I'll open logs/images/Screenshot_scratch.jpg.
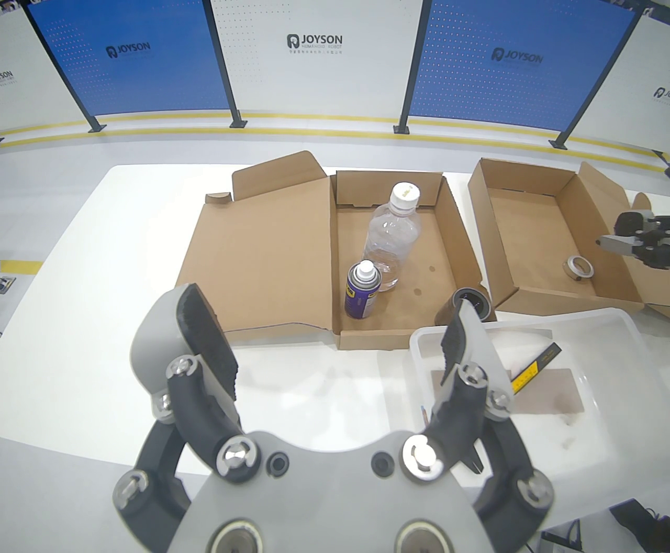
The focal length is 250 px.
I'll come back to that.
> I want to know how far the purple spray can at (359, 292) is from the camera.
32.5 centimetres from the camera.
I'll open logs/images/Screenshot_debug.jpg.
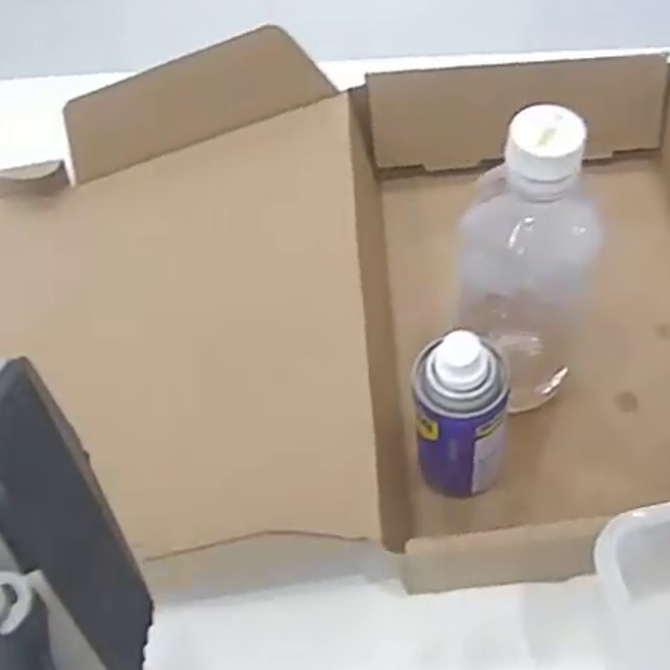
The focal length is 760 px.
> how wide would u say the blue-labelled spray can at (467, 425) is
Approximately 4.1 centimetres.
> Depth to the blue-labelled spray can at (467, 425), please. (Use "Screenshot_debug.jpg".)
33.8 centimetres.
